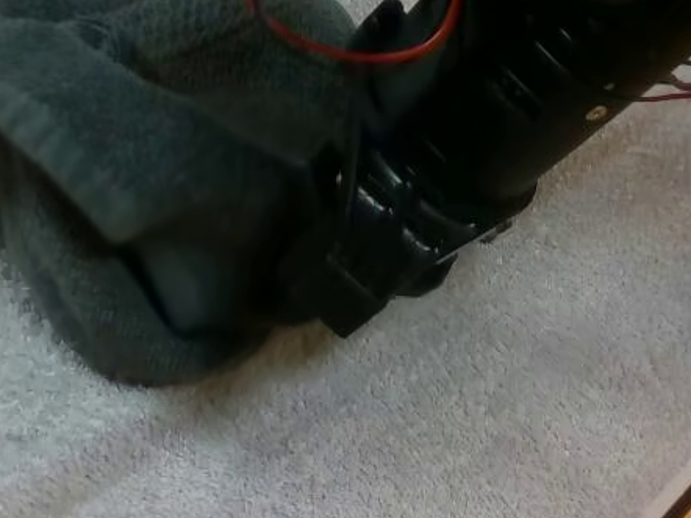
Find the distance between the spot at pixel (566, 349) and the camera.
37.9 cm
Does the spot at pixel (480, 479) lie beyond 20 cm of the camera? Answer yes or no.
yes
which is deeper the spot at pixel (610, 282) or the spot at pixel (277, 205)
the spot at pixel (610, 282)
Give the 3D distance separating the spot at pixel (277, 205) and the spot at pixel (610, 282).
17.3 cm
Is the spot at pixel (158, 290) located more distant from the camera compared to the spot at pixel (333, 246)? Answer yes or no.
yes
